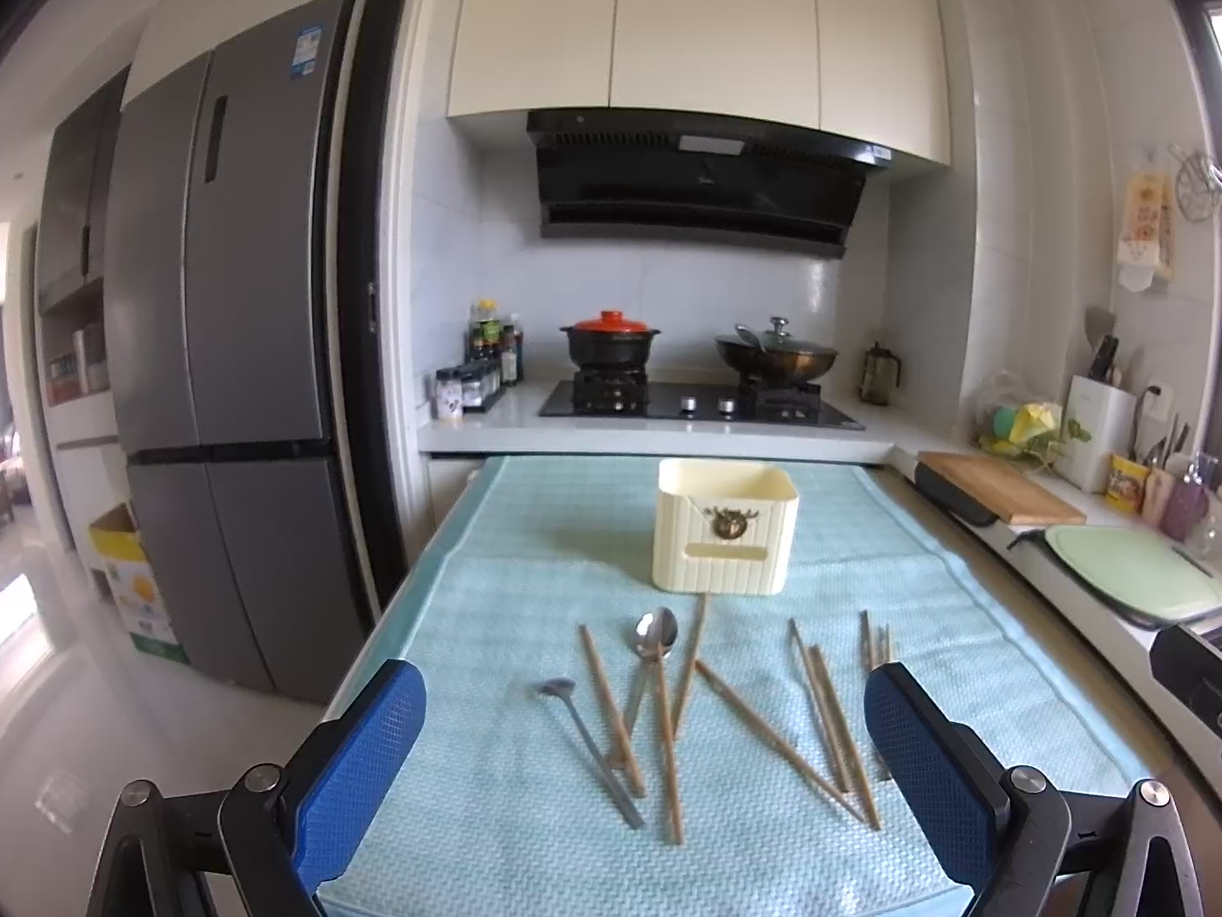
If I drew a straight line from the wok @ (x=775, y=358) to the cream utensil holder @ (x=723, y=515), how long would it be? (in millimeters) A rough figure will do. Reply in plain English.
The distance is about 725 millimeters.

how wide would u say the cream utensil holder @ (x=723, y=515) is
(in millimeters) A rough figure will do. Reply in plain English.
roughly 156 millimeters

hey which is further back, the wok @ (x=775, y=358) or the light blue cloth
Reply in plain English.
It would be the wok.

